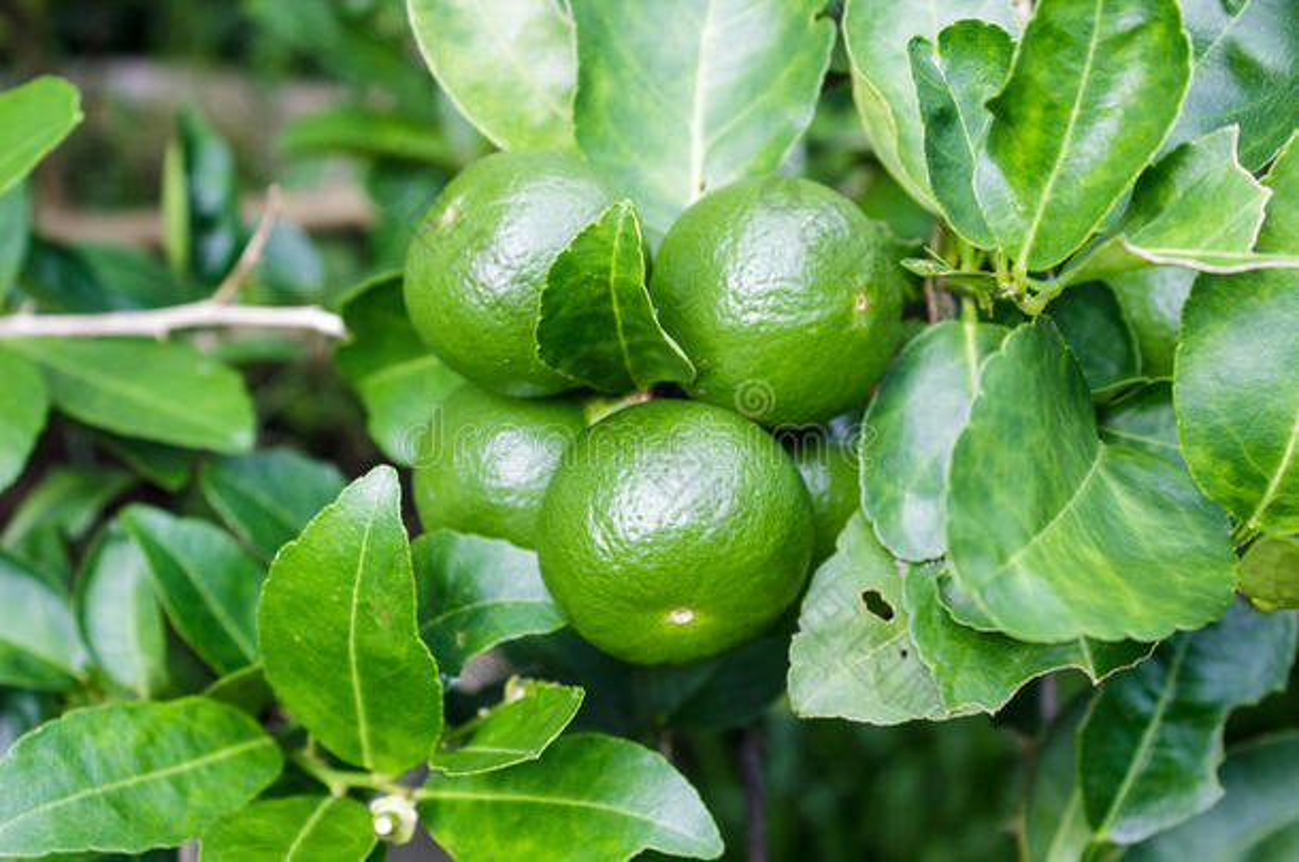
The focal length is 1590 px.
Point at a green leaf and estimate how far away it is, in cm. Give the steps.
Position in the image: (1074, 516)
Edge pixels: (980, 375), (1168, 631)
Size in pixels = sqrt((1168 - 980)**2 + (631 - 375)**2) = 318 px
True size ~ 4.9 cm
Distance from the camera = focal length * true size / size in pixels = 1590 * 4.9 / 318 = 24.5 cm
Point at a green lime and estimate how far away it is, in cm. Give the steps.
Position in the image: (673, 533)
Edge pixels: (544, 577), (803, 488)
Size in pixels = sqrt((803 - 544)**2 + (577 - 488)**2) = 274 px
True size ~ 4.6 cm
Distance from the camera = focal length * true size / size in pixels = 1590 * 4.6 / 274 = 26.7 cm
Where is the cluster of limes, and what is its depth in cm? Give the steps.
Position in the image: (656, 462)
Edge pixels: (465, 173), (806, 577)
Size in pixels = sqrt((806 - 465)**2 + (577 - 173)**2) = 529 px
True size ~ 9.2 cm
Distance from the camera = focal length * true size / size in pixels = 1590 * 9.2 / 529 = 27.7 cm
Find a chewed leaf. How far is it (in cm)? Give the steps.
Position in the image: (605, 311)
Edge pixels: (586, 226), (625, 390)
Size in pixels = sqrt((625 - 586)**2 + (390 - 226)**2) = 169 px
True size ~ 2.8 cm
Distance from the camera = focal length * true size / size in pixels = 1590 * 2.8 / 169 = 26.3 cm
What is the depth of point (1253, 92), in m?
0.276
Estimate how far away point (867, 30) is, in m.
0.288
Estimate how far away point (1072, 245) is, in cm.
26.3
